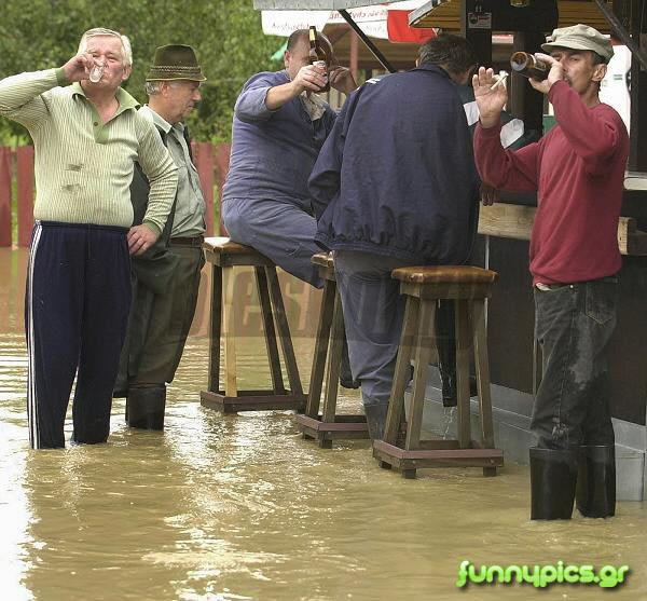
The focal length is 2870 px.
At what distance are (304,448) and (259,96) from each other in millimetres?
1971

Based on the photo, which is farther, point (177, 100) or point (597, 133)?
point (177, 100)

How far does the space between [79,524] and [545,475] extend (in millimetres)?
1803

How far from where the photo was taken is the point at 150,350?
593 inches

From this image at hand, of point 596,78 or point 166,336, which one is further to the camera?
point 166,336

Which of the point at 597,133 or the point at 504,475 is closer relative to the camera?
the point at 597,133

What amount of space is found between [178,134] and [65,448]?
226 cm

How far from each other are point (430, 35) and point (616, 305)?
51.1 feet

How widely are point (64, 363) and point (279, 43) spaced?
37.7 meters

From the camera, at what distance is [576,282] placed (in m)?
10.9

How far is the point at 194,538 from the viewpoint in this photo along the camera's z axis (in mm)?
10540

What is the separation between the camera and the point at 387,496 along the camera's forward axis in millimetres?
12015

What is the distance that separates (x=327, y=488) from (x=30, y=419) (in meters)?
1.87

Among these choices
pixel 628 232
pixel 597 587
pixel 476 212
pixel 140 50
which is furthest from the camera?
pixel 140 50

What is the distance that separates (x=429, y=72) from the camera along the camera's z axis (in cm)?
1326

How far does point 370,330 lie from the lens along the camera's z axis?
13.5 metres

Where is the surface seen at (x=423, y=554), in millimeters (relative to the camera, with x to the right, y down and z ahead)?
(356, 905, 10239)

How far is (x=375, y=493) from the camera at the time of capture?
1213 centimetres

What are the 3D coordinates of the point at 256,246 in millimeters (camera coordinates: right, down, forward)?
(-365, -292, 15505)

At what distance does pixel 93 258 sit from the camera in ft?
44.2

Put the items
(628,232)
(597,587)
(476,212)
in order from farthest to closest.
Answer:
(476,212) > (628,232) > (597,587)

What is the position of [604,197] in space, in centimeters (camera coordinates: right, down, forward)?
(106, -39, 1080)

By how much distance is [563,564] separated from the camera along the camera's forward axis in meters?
9.90
